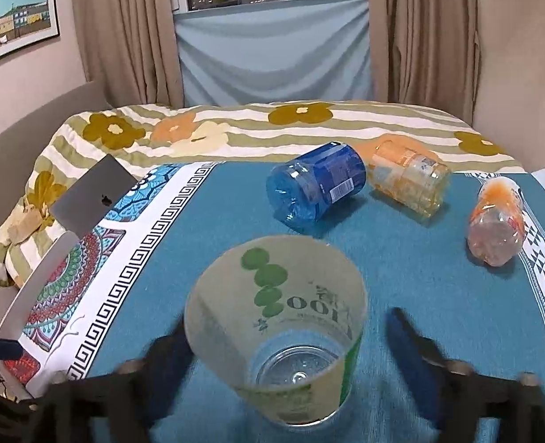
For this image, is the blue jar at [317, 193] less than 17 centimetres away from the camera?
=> no
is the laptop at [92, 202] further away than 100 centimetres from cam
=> no
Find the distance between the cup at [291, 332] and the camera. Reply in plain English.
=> The cup at [291, 332] sits 13.8 centimetres from the camera.
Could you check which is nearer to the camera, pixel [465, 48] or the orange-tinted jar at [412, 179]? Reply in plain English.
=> Pixel [465, 48] and the orange-tinted jar at [412, 179] differ in depth, and the closer of them is the orange-tinted jar at [412, 179].
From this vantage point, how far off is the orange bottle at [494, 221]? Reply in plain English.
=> The z-distance from the camera to the orange bottle at [494, 221] is 17.1 centimetres.
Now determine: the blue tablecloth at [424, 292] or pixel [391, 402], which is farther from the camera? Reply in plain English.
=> Of the blue tablecloth at [424, 292] and pixel [391, 402], the camera is farther from the blue tablecloth at [424, 292].
